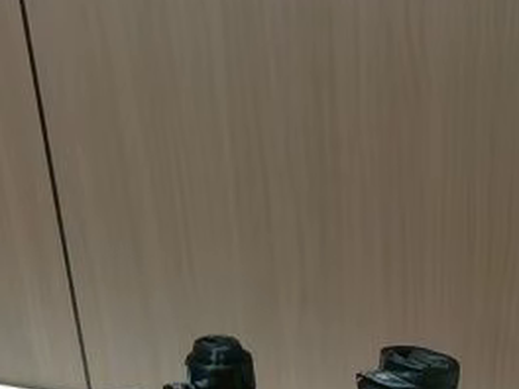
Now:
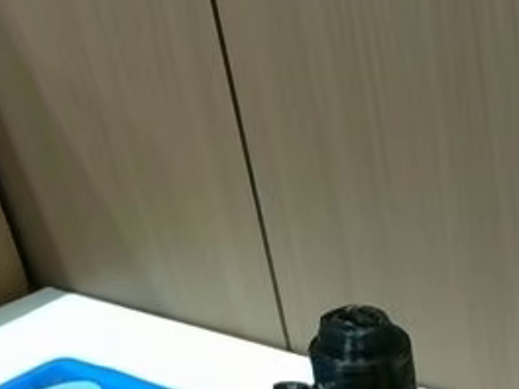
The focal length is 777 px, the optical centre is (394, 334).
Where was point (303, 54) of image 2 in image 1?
[123, 162]
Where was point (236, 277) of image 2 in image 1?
[42, 338]
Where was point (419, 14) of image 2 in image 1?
[220, 145]
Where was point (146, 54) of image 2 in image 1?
out of view
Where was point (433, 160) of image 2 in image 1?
[227, 245]
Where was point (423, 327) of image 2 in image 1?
hidden
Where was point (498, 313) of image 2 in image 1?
[275, 356]
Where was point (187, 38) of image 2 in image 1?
[13, 140]
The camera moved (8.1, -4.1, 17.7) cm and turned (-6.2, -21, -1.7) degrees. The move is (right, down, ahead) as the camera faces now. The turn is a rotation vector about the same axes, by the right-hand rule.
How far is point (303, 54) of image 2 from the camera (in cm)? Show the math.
Same point in image 1: (123, 162)
Lens distortion: small
With the camera's turn undone = (123, 162) rotated by (6.2, 21, 1.7) degrees = (421, 79)
Parallax in x = 421 - 303 = 118 px
Pixels from centre = 421 - 394 = 27 px
Depth = (focal length * move right - pixels from centre * move ahead) / parallax = (777 * 8.1 - 27 * 17.7) / 118 = (6293.7 - 477.9) / 118 = 5815.8 / 118 = 49.3 cm
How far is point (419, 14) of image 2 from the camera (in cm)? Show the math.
Same point in image 1: (220, 145)
Lens distortion: small
With the camera's turn undone = (220, 145) rotated by (6.2, 21, 1.7) degrees = (515, 54)
Parallax in x = 515 - 419 = 96 px
Pixels from centre = 515 - 394 = 121 px
Depth = (focal length * move right - pixels from centre * move ahead) / parallax = (777 * 8.1 - 121 * 17.7) / 96 = (6293.7 - 2141.7) / 96 = 4152 / 96 = 43.2 cm
